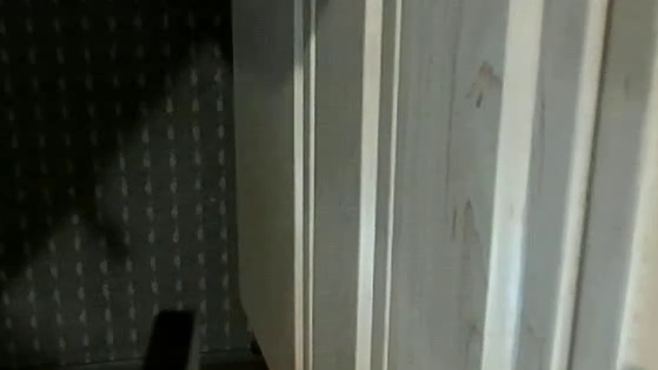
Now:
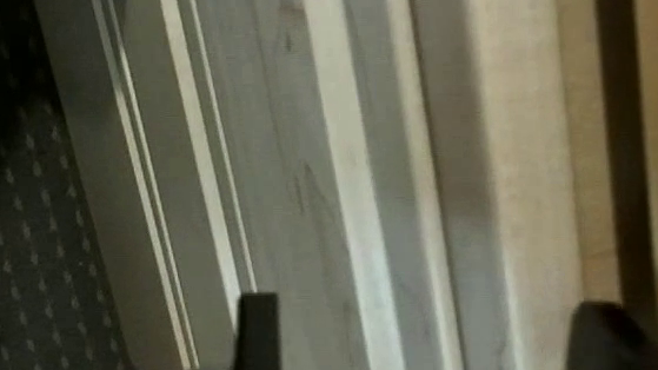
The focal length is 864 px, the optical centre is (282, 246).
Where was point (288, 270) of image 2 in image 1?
[427, 278]
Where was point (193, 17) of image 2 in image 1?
[394, 38]
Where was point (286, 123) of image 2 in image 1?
[458, 159]
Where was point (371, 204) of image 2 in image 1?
[518, 252]
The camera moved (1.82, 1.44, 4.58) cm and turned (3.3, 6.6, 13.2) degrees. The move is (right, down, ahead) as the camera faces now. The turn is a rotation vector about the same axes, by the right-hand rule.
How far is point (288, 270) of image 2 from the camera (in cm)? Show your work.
In image 1: (427, 278)
Lens distortion: small
With the camera's turn undone = (427, 278) rotated by (-3.3, -6.6, -13.2) degrees = (336, 305)
Shift in x = 336 - 288 = 48 px
Pixels from centre = 336 - 282 = 54 px
Depth = (focal length * move right - pixels from centre * move ahead) / shift = (864 * 1.82 - 54 * 4.58) / 48 = (1572.48 - 247.32) / 48 = 1325.16 / 48 = 27.6 cm
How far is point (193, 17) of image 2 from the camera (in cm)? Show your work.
In image 1: (394, 38)
Lens distortion: small
With the camera's turn undone = (394, 38) rotated by (-3.3, -6.6, -13.2) degrees = (250, 82)
Shift in y = 82 - 17 = 65 px
Pixels from centre = 82 - 246 = -164 px
Depth = (focal length * move down - pixels from centre * move ahead) / shift = (864 * 1.44 - (-164) * 4.58) / 65 = (1244.16 - (-751.12)) / 65 = 1995.28 / 65 = 30.7 cm
